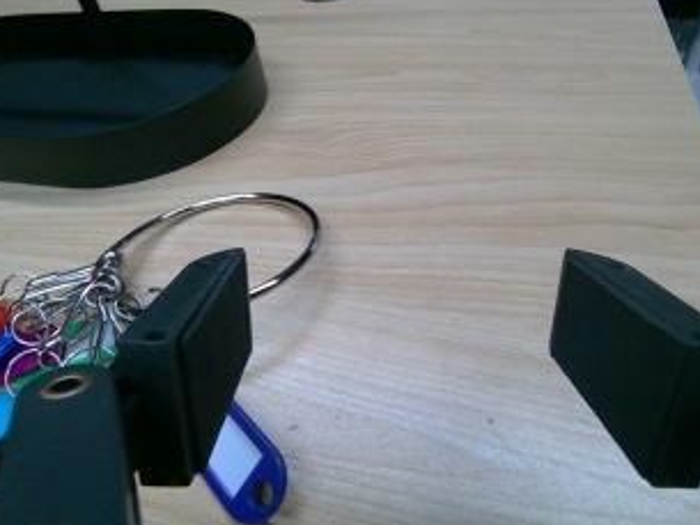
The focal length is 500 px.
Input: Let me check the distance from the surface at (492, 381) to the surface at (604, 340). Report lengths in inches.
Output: My estimate is 2.9in.
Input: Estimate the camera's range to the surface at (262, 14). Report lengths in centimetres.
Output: The camera is 41.0cm from the surface at (262, 14).
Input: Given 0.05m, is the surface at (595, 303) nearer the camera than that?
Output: no
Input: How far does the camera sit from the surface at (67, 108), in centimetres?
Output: Its depth is about 32.3cm.
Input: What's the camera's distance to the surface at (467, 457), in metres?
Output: Roughly 0.136m.
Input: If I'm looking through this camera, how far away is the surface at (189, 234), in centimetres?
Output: Maybe 21.9cm.
